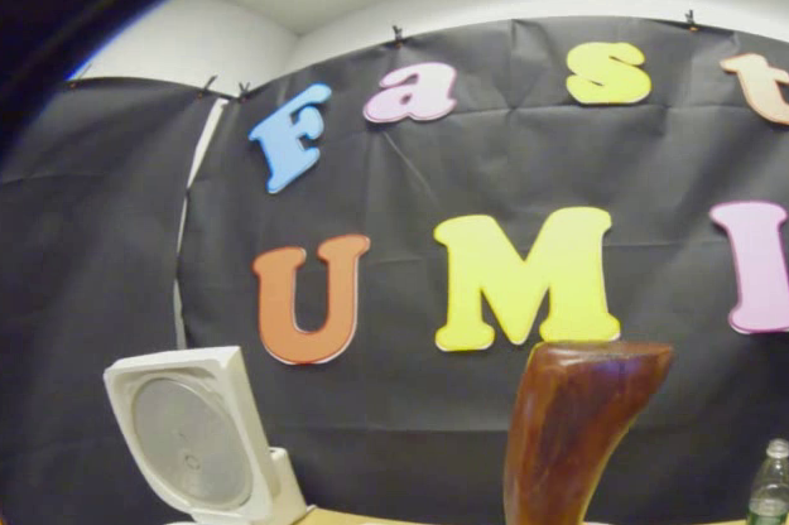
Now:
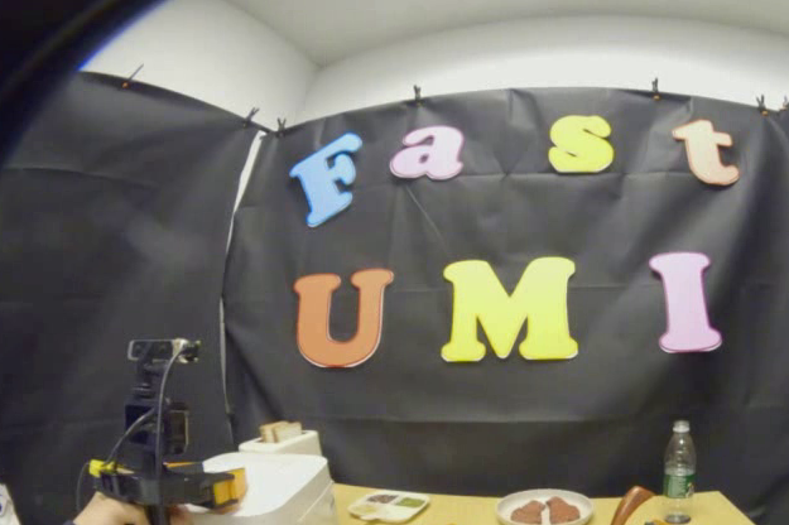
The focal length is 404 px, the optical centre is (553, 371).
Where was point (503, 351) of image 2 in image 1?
[518, 335]
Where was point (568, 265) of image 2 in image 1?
[601, 217]
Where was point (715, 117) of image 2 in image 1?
[767, 53]
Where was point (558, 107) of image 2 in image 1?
[575, 36]
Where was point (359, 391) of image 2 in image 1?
[335, 393]
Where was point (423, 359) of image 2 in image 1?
[413, 348]
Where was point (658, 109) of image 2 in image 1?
[697, 41]
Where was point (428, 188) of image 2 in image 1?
[412, 132]
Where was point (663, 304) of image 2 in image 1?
[732, 269]
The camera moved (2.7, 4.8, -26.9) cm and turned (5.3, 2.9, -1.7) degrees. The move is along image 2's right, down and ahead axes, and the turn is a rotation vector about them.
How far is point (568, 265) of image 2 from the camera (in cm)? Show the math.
In image 1: (601, 217)
Lens distortion: too large to triangulate
Depth: about 104.0 cm
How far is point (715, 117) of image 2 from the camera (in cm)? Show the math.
In image 1: (767, 53)
Lens distortion: too large to triangulate
Depth: about 103.3 cm
